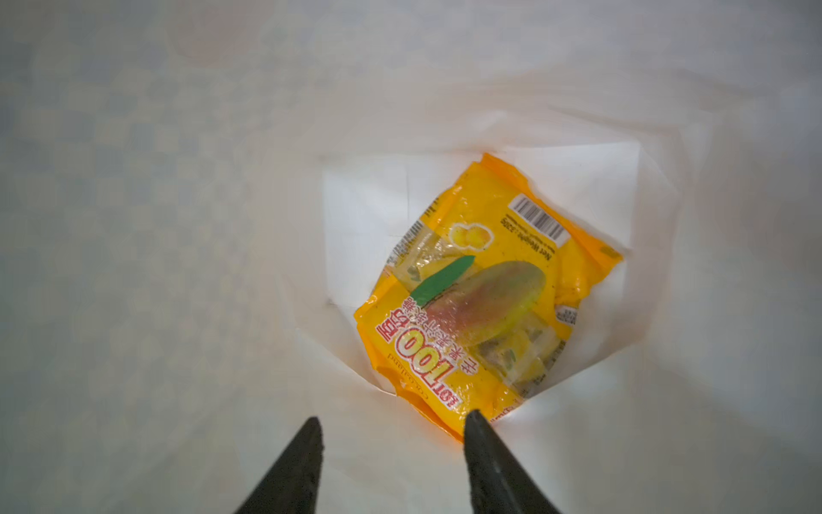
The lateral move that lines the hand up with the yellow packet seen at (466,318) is 2.0in right.
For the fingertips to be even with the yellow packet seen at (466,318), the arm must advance 4.3in.
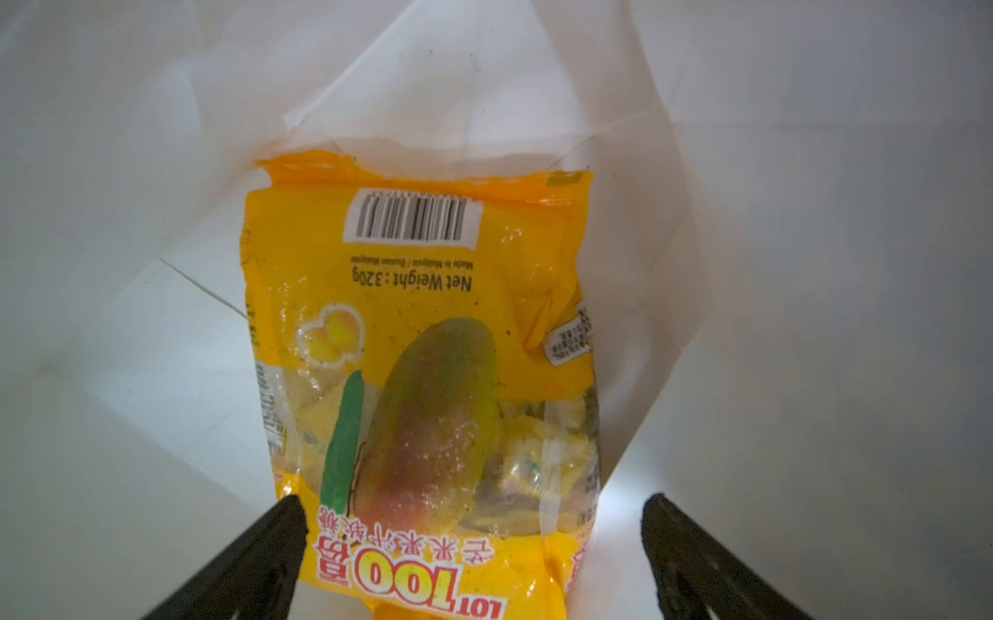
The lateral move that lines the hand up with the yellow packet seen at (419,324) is 0.8in left.
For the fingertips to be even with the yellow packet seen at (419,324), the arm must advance 1.7in.
